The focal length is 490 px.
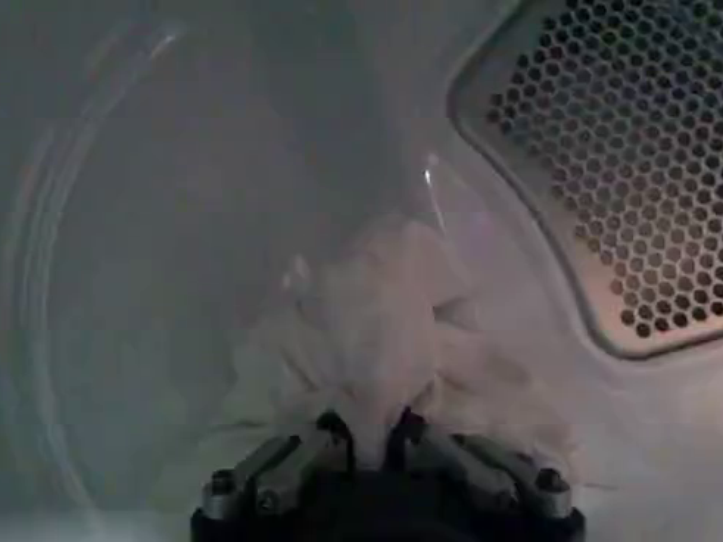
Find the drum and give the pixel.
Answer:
(89, 264)

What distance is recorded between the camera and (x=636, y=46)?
0.506ft

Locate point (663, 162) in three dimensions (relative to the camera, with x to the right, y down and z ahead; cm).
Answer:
(9.2, -3.3, 15.2)

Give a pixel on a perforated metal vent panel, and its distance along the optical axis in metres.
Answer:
(664, 162), 0.152 metres

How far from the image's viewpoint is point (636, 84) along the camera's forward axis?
6.01 inches

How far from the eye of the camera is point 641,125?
152 millimetres

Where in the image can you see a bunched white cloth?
(385,324)

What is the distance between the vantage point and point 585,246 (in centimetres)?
15.5

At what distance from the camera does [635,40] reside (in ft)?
0.506

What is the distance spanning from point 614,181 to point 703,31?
52 mm

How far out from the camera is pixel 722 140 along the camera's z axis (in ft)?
0.490

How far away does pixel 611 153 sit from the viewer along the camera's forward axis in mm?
154

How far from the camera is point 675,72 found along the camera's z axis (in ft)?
0.500

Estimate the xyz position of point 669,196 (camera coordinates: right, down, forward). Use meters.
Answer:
(0.093, -0.023, 0.151)

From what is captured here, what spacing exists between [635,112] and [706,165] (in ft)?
0.085

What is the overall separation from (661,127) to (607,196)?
0.026 meters
